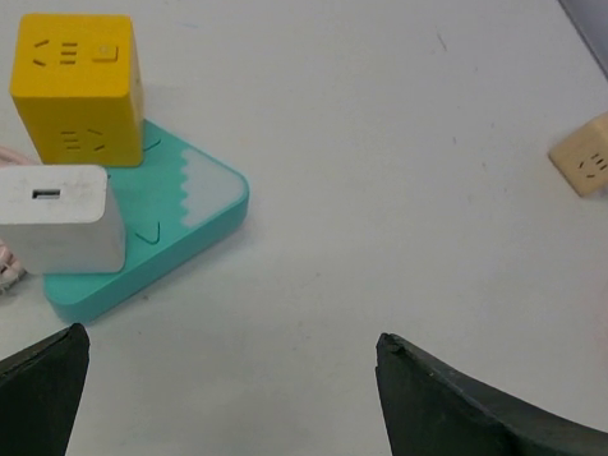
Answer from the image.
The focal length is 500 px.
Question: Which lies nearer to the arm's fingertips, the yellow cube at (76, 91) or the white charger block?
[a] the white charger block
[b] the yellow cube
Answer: [a]

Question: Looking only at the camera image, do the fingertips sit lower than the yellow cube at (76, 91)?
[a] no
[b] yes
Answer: [b]

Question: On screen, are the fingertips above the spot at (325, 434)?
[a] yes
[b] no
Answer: [a]

